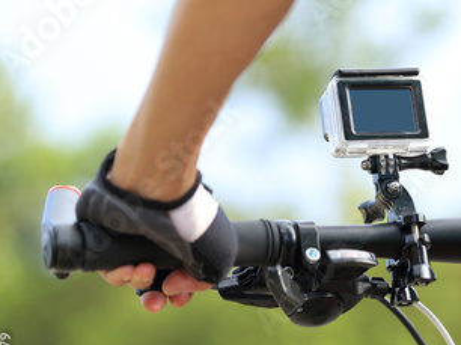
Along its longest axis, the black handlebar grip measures 12.6 cm.
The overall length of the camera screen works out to 4.4 cm.
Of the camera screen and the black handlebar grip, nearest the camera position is the black handlebar grip.
